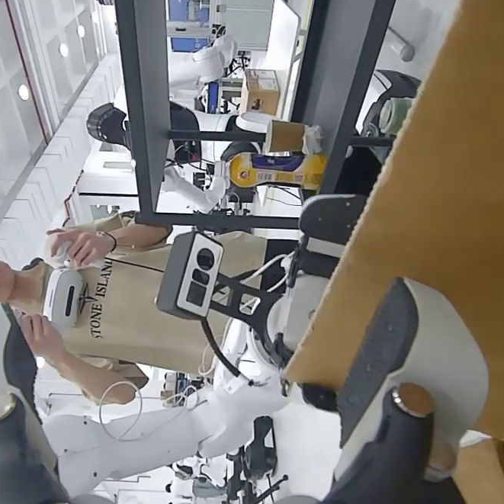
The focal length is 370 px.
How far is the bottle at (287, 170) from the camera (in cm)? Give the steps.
Actual size ≈ 16.7 cm
Endpoints: (229, 170), (323, 171)
Apparent size = √((323 - 229)² + (171 - 170)²) = 94 px
Distance = focal length · actual size / apparent size = 370 · 16.7 / 94 = 65.7 cm
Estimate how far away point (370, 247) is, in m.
0.120
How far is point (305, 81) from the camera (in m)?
0.763
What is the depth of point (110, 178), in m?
5.074
